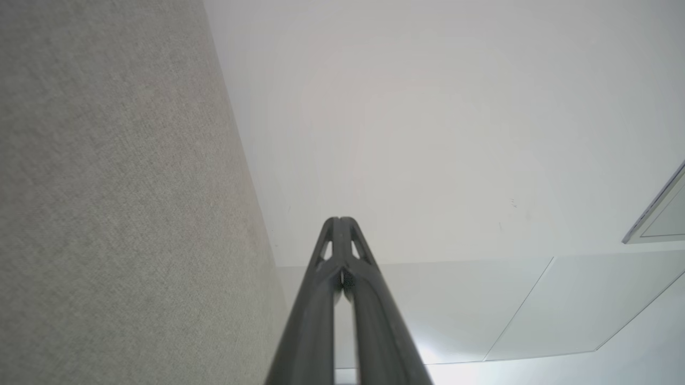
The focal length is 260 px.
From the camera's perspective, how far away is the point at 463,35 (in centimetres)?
43.9

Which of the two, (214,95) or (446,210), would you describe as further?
(446,210)

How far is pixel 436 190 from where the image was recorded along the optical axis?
0.61 meters

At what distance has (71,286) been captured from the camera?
134 mm

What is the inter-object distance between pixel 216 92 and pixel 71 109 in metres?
0.20

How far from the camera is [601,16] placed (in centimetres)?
42.2

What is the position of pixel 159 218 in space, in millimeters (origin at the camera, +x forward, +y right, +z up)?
(199, -138, -27)

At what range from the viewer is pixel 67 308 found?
0.13 meters

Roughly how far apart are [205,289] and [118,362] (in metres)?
0.10

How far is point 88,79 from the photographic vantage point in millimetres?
145

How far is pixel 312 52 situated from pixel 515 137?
1.438 feet

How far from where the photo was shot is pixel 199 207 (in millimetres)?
255

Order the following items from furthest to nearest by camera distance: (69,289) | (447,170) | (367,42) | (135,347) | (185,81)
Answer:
(447,170) → (367,42) → (185,81) → (135,347) → (69,289)

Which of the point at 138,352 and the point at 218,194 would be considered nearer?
the point at 138,352

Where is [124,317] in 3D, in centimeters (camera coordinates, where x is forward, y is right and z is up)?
(16.6, -14.1, -8.8)

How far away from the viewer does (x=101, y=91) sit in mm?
155

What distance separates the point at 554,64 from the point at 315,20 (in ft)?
1.42

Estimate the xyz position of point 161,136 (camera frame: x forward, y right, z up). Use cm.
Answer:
(20.7, -14.2, 3.8)

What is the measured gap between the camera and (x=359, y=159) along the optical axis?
1.873 feet

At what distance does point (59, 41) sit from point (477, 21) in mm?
519

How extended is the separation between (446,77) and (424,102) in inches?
2.26

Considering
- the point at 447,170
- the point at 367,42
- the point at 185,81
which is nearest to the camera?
the point at 185,81

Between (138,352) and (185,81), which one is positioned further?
(185,81)
